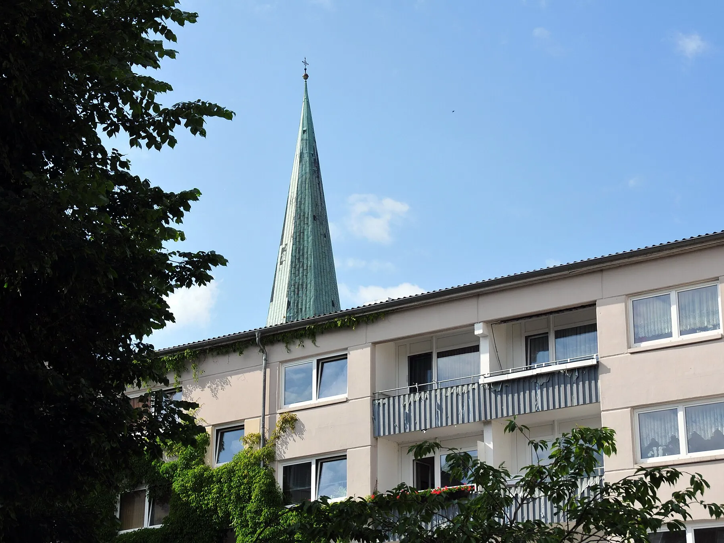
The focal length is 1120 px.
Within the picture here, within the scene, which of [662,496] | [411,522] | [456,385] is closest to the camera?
[411,522]

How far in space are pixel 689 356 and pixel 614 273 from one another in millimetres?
2711

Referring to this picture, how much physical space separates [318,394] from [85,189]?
17164 millimetres

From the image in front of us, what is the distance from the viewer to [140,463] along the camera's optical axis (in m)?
30.2

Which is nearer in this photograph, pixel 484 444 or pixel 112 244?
pixel 112 244

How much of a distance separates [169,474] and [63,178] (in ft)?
61.6

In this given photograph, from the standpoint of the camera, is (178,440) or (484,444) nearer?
(178,440)

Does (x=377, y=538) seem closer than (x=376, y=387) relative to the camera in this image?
Yes

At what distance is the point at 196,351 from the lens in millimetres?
31553

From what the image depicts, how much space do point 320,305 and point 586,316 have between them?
47.5 m

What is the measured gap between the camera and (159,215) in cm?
1533

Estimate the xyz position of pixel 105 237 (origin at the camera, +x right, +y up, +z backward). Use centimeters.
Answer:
(-317, 42, -1381)

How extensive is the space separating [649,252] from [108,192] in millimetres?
13611

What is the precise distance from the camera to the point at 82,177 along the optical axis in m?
12.7

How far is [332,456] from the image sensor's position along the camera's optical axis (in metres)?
28.4

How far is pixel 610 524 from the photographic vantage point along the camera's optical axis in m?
13.2

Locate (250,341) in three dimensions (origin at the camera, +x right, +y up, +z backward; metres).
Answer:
(-3.06, -1.93, -30.76)

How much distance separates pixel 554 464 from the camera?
1460cm

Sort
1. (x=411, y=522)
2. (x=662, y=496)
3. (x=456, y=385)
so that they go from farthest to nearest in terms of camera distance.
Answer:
(x=456, y=385) > (x=662, y=496) > (x=411, y=522)

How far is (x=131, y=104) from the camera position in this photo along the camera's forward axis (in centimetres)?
1516

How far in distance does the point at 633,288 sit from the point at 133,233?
13641 millimetres

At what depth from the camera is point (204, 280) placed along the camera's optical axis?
15808mm

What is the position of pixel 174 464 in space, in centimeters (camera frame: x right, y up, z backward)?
(-504, -519, -3011)
